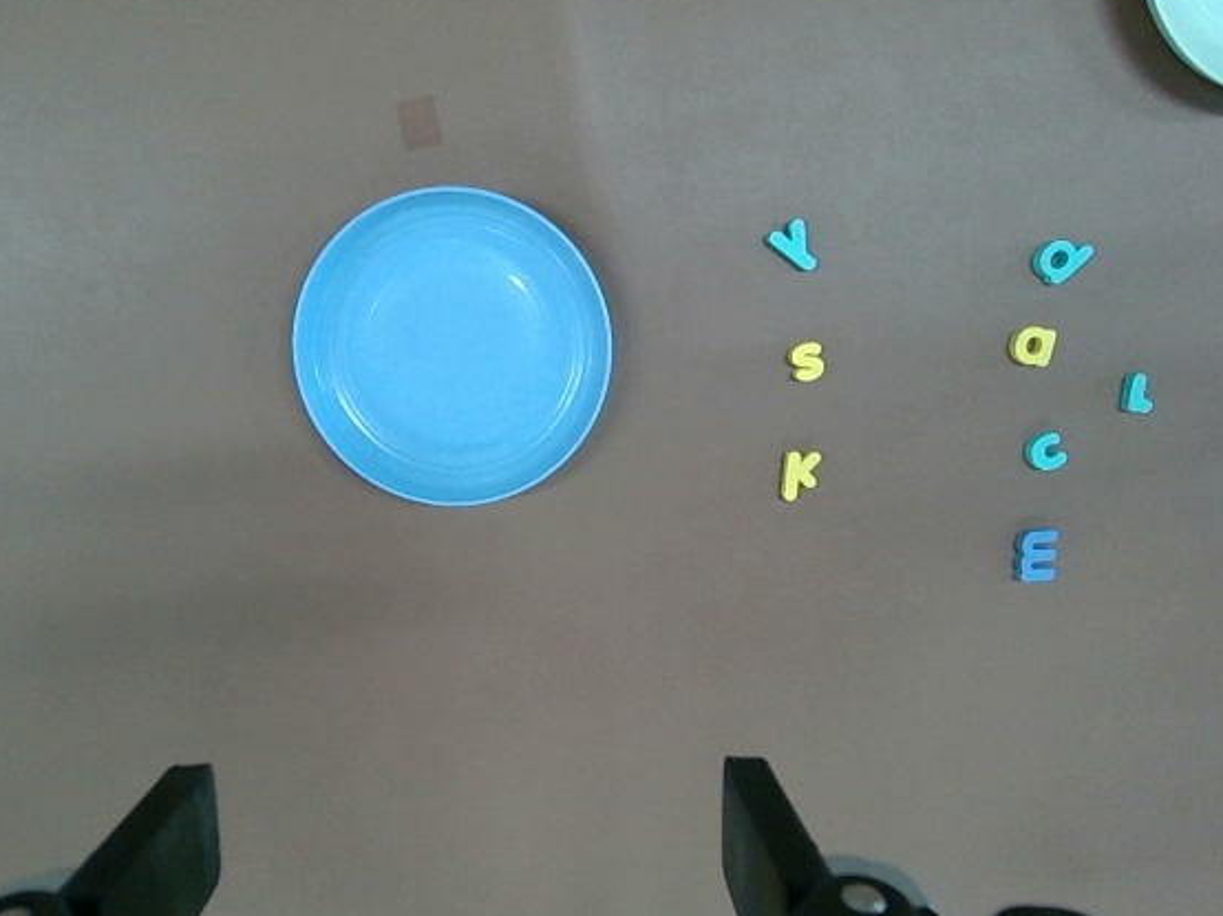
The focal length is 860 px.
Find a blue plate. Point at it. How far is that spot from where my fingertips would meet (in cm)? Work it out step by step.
Where the fingertips would meet: pixel (474, 776), depth ≈ 16.4 cm
Blue plate: pixel (449, 312), depth ≈ 54.3 cm
Forward = object depth − fingertip depth = 54.3 − 16.4 = 37.9 cm
Right of the fingertips ≈ -4.0 cm
Down from the fingertips ≈ -15.2 cm
Total distance = √(forward² + right² + down²) = √(37.9² + (-4.0)² + (-15.2)²) = 41.0 cm
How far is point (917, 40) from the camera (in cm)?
51.8
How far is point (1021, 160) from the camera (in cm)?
53.2
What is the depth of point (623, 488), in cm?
57.2
